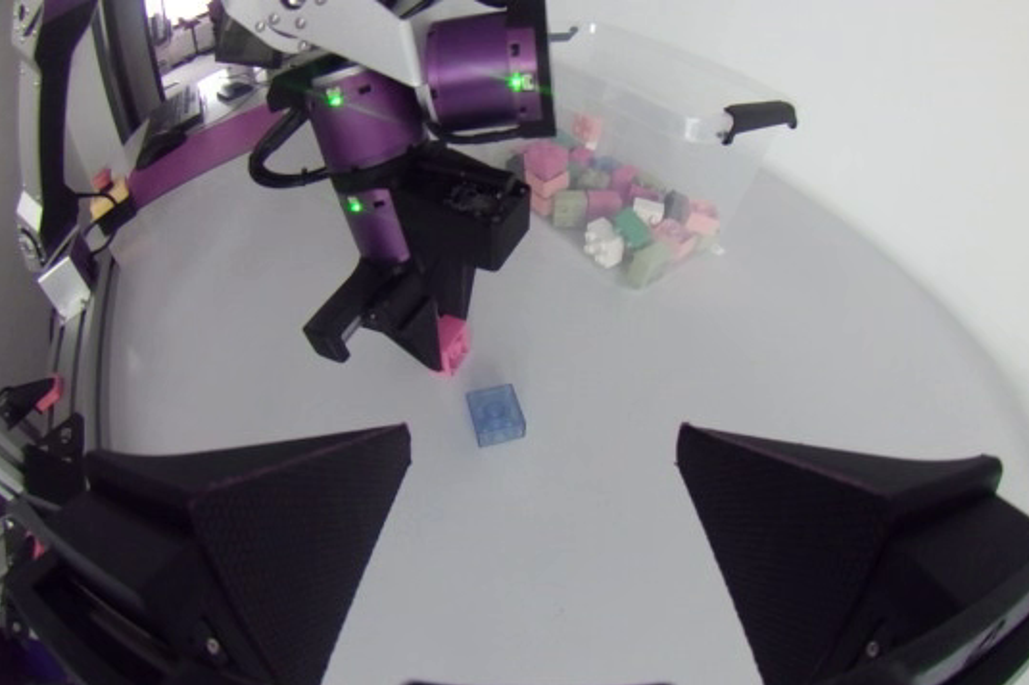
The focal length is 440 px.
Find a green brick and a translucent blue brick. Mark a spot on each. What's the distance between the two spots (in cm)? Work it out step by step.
Green brick: at (653, 258), depth: about 34.9 cm
Translucent blue brick: at (496, 411), depth: about 27.0 cm
Offset in the image plane: about 16.1 cm
Depth offset = 34.9 - 27.0 = 7.9 cm
Straight-line distance = sqrt(offset in the image plane^2 + depth offset^2) = sqrt(16.1^2 + 7.9^2) = 17.9 cm
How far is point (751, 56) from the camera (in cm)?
52.3
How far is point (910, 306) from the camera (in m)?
0.421
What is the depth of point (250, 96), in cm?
72.5
